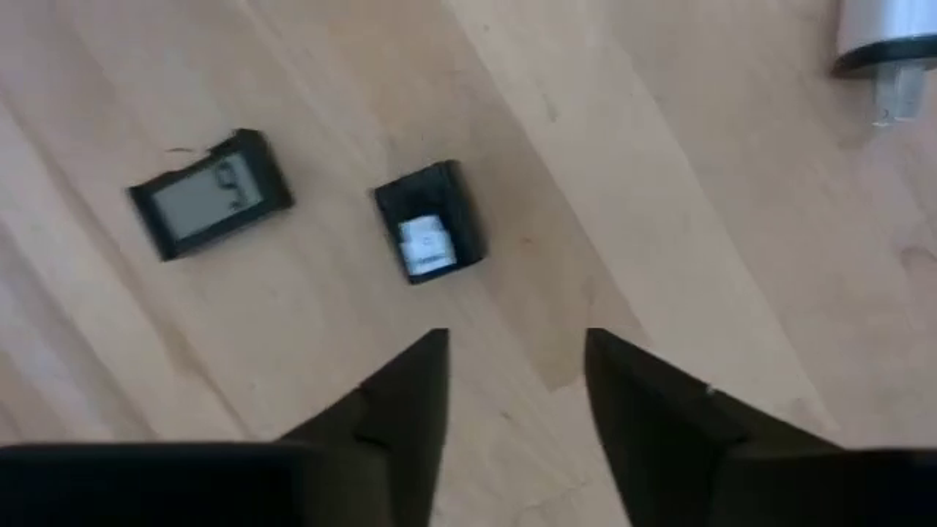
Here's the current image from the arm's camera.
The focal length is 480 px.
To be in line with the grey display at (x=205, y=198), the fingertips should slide 122 millimetres to the left.
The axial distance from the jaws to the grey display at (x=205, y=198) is 101 millimetres.
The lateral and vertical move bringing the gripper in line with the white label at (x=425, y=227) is 26 millimetres to the left and 10 millimetres up.
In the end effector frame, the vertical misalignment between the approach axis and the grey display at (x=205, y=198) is 13 millimetres up.
